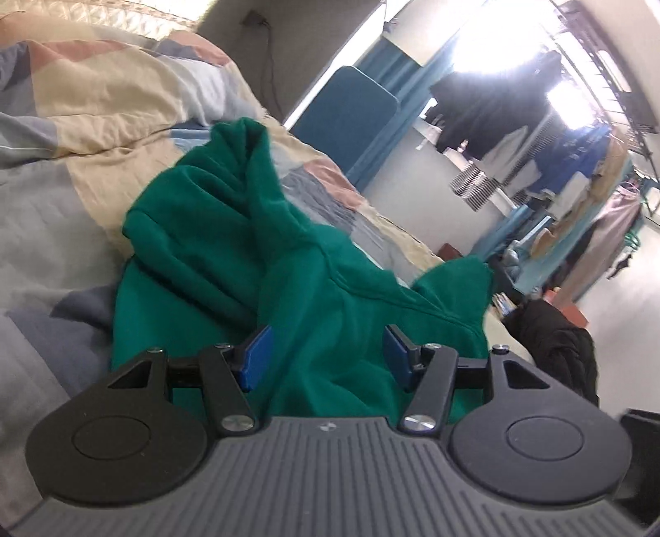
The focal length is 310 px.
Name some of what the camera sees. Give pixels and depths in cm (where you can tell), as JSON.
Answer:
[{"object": "rack", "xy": [597, 77]}, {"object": "blue panel", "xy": [347, 120], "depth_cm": 150.8}, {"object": "patchwork quilt", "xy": [103, 103], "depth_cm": 31.5}, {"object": "large green sweatshirt", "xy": [231, 231], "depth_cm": 28.5}]

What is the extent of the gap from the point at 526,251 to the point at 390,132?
55.22 inches

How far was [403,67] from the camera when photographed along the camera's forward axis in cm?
207.3

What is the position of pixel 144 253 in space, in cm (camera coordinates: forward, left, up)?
(22.5, 15.9, 0.5)

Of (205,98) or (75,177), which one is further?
(205,98)

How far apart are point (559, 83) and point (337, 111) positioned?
1.341 metres

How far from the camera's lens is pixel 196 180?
0.925 ft

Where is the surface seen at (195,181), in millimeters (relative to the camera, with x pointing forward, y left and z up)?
(280, 138, 78)

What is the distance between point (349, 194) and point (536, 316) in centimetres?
75.7

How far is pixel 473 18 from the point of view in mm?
1739

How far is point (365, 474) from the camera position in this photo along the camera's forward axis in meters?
0.045

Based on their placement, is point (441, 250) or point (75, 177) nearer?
point (75, 177)

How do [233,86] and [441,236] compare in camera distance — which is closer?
[233,86]

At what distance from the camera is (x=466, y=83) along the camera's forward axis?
5.138 ft

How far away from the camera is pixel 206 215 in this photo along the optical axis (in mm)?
274

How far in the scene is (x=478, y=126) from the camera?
138.8cm

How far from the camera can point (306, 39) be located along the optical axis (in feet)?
4.343

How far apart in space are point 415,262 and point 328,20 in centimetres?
136.4
